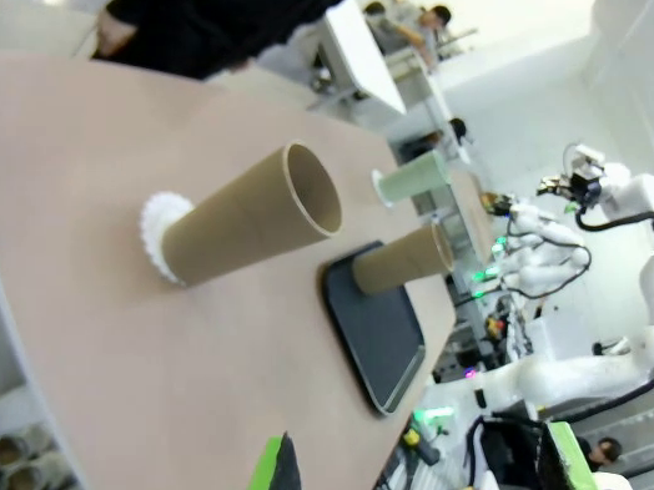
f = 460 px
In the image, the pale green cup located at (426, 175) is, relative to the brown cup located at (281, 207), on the right.
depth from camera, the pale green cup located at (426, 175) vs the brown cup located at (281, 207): farther
